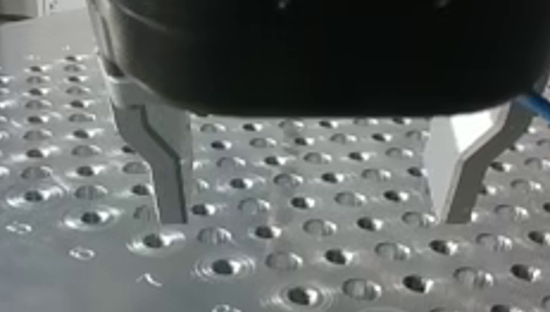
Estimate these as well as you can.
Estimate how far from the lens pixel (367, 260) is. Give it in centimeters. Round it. 17 cm.
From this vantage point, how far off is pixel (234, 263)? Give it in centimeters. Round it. 17 cm.
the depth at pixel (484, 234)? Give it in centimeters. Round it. 19 cm.
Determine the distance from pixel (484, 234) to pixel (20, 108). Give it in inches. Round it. 6 in.
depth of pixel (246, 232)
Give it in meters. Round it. 0.18 m.
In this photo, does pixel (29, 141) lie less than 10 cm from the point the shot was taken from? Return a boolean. False
